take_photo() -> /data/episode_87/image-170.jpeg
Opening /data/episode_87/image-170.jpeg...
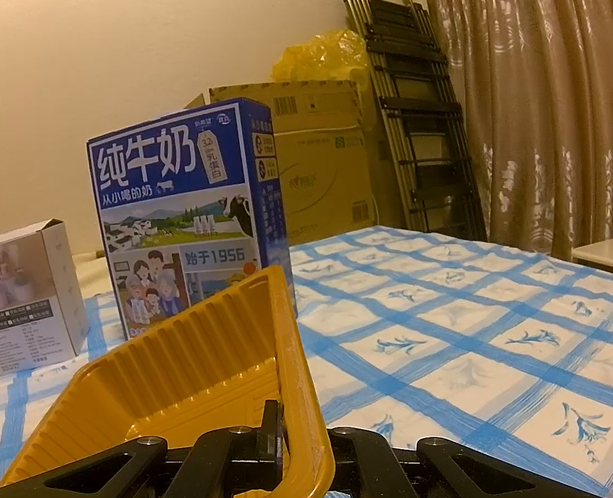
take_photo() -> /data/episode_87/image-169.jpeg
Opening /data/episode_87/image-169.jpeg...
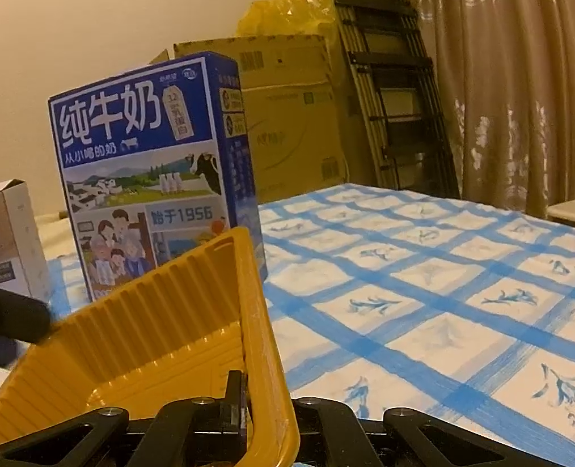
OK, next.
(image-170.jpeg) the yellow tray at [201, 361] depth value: 32.7 cm
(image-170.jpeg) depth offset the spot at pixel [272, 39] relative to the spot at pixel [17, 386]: 103.0 cm
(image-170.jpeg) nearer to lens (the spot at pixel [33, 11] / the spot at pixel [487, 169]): The spot at pixel [33, 11]
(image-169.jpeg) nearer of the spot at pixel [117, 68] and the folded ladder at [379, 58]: The spot at pixel [117, 68]
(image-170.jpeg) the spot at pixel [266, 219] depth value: 44.9 cm
